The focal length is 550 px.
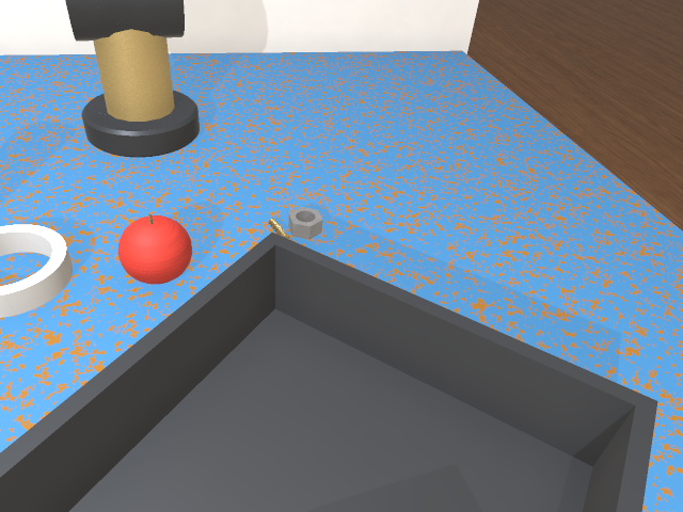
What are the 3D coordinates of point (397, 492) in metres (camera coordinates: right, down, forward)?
(0.037, 0.156, 0.361)

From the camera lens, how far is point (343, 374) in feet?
1.42

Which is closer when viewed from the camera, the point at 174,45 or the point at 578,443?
the point at 578,443

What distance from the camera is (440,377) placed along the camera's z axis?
42.0 centimetres

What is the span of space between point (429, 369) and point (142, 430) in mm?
212

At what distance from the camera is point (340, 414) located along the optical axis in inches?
15.92

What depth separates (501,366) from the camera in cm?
38.3

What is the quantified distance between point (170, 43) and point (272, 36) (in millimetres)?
177

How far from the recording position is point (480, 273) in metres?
0.55

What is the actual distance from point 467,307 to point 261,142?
370 mm

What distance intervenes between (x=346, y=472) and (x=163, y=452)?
0.12 meters

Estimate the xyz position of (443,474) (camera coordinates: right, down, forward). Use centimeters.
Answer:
(7.0, 14.9, 37.4)

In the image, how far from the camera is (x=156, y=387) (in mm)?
367

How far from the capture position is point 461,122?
82.8 centimetres

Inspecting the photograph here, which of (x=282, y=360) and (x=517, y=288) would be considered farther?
(x=517, y=288)

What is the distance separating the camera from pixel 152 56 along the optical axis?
631 millimetres

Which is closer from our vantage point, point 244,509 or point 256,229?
point 244,509
